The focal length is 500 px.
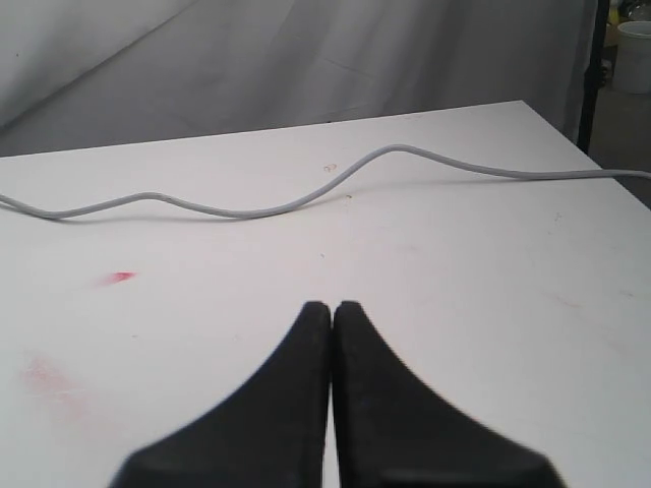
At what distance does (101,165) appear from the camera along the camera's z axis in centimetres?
62.6

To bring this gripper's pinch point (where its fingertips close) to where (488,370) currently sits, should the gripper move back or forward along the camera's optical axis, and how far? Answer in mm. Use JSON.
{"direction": "forward", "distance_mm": 207}

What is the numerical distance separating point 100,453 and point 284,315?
0.147 meters

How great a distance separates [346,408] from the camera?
0.266ft

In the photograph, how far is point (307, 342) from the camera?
9.4 centimetres

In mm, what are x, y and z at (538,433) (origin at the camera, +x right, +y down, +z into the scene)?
(122, 120, 289)

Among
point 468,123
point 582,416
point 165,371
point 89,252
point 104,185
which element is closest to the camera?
point 582,416

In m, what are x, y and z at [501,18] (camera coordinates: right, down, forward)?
(0.324, -0.374, 0.922)

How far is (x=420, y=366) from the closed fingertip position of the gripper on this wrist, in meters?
0.231

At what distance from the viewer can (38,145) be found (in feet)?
3.077

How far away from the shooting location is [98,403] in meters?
0.329

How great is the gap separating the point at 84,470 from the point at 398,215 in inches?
12.68

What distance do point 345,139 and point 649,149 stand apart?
2071 mm

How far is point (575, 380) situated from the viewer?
31.7 centimetres

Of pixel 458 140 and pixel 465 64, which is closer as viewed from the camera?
pixel 458 140

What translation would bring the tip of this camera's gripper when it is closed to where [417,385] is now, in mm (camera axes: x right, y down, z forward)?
(13, -8, -40)

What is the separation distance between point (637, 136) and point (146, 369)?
2.515 meters

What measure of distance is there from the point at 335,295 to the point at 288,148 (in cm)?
28.1

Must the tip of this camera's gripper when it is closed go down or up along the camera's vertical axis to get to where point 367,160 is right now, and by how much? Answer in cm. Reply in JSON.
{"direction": "up", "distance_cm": 10.1}

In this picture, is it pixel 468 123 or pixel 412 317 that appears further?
pixel 468 123

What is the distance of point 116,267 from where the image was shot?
0.449 meters

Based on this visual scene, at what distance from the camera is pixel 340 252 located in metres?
0.443

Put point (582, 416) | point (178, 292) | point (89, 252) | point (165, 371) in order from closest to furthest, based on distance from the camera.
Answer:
point (582, 416)
point (165, 371)
point (178, 292)
point (89, 252)

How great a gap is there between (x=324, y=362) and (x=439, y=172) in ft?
1.572

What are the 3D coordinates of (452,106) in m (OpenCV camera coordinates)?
(0.255, -0.235, 1.003)

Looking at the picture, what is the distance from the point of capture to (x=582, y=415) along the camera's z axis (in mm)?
297

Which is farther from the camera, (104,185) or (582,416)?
(104,185)
